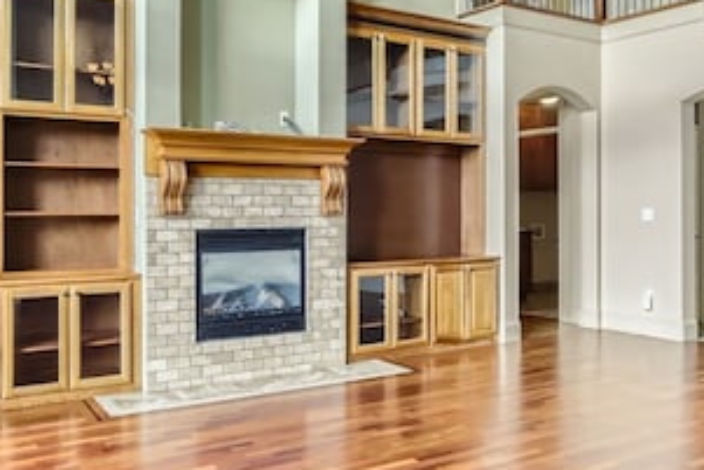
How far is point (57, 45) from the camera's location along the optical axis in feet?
17.1

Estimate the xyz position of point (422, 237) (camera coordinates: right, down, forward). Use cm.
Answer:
(68, 2, 712)

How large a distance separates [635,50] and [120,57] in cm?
487

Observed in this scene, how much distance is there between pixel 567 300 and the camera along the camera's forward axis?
800 centimetres

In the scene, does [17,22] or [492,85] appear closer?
[17,22]

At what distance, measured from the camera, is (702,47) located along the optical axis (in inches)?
263

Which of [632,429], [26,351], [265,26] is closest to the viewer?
[632,429]

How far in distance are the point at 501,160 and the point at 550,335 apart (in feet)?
5.88

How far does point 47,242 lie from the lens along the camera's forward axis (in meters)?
5.52

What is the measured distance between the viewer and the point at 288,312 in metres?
5.79

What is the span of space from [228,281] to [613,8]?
5.32 metres

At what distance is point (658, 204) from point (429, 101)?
2462 mm

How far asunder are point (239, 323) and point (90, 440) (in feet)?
5.15

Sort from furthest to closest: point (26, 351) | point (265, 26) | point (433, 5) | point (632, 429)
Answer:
point (433, 5)
point (265, 26)
point (26, 351)
point (632, 429)

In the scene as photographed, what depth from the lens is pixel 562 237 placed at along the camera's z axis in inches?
315

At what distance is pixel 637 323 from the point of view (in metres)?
7.31

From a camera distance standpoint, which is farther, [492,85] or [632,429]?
[492,85]

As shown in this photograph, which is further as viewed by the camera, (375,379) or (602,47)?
(602,47)

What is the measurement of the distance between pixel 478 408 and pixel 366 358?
1685 millimetres

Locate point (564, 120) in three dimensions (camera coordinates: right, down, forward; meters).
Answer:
(2.32, -1.25, 8.01)

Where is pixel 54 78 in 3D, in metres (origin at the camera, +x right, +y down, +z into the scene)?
(-2.01, -1.07, 5.23)

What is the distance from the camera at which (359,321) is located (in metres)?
6.24

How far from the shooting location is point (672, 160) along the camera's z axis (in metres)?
6.97
